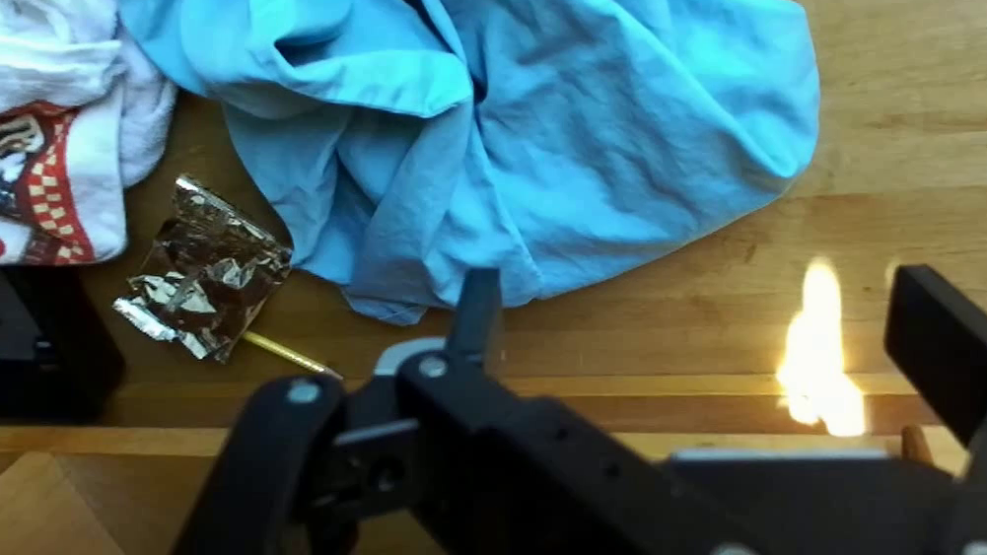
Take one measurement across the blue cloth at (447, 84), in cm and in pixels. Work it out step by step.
Physical size ≈ 31.0 cm
Opposite edges: (178, 84), (817, 84)
Apparent size = 817 - 178 = 639 px
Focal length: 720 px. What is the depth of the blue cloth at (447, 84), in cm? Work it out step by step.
Distance from the camera = focal length × physical size / apparent size = 720 × 31.0 / 639 = 34.9 cm
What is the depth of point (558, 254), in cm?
40.4
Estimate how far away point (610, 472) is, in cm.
8.5
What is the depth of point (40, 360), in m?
0.58
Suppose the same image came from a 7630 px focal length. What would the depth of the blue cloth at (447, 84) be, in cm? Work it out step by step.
Distance from the camera = focal length × physical size / apparent size = 7630 × 31.0 / 639 = 370.2 cm
